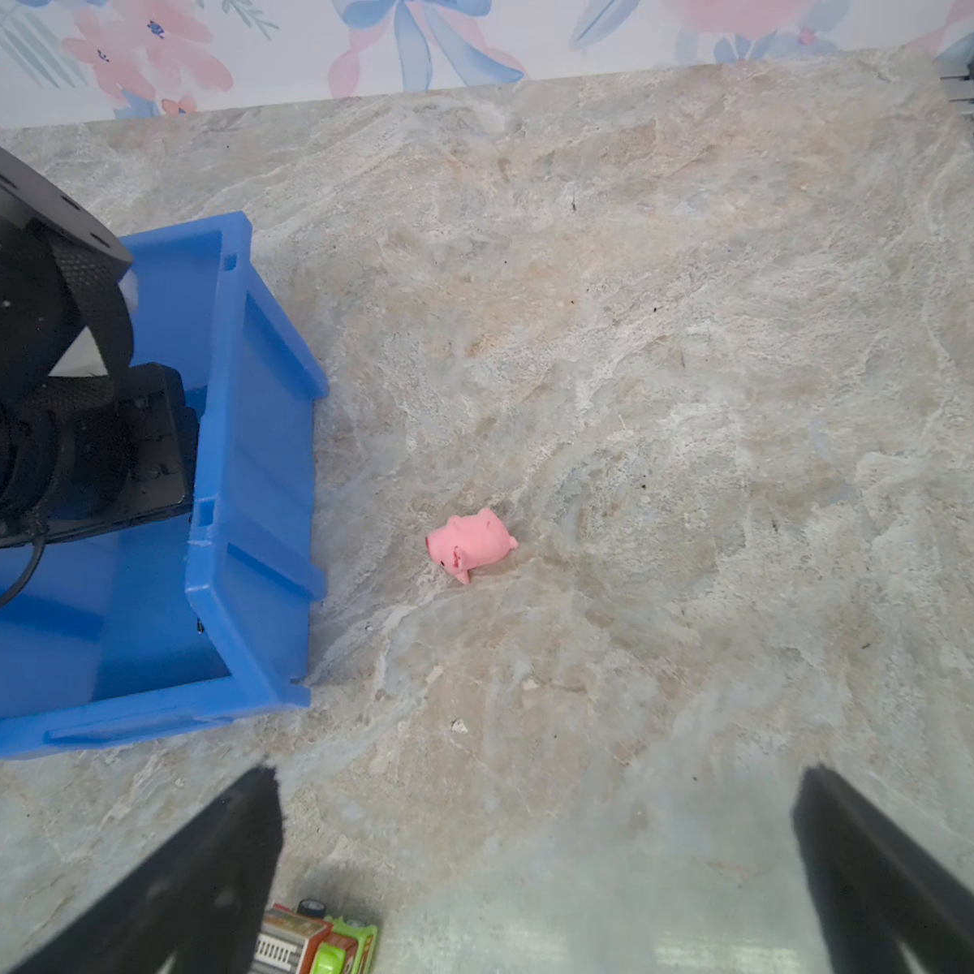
What left-right shift would put the TCP in line with the pink pig toy at 475,539?
(1) right by 3 centimeters
(2) left by 3 centimeters
Answer: (2)
Quick check: fingertips to the pink pig toy at 475,539, along the approach axis, how far?
(1) 20 centimeters
(2) 10 centimeters
(3) 37 centimeters
Answer: (1)
